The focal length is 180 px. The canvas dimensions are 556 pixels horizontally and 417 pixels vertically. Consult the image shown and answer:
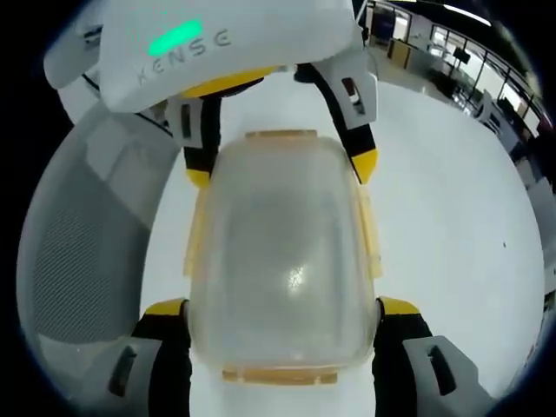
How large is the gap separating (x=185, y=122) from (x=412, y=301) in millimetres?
262

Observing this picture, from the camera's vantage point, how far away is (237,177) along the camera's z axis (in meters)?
0.144

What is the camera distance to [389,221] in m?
0.187

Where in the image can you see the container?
[282,261]

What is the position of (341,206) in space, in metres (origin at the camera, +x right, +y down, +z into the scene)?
(0.047, -0.006, 0.138)

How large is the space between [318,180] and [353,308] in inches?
3.98

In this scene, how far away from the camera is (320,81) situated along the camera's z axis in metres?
0.077

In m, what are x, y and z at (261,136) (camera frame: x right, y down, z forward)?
(-0.017, -0.072, 0.158)

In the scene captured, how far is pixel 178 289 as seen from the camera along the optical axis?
165mm

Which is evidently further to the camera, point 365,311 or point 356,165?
point 356,165

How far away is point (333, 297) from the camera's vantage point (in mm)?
109

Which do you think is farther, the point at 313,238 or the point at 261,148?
the point at 261,148

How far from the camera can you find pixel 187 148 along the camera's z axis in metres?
0.116

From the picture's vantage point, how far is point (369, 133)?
101 millimetres

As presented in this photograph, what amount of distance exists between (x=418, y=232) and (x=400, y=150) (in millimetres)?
141

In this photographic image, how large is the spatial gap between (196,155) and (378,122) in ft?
1.008

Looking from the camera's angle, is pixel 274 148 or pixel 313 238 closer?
pixel 313 238

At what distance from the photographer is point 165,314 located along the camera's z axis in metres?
0.073
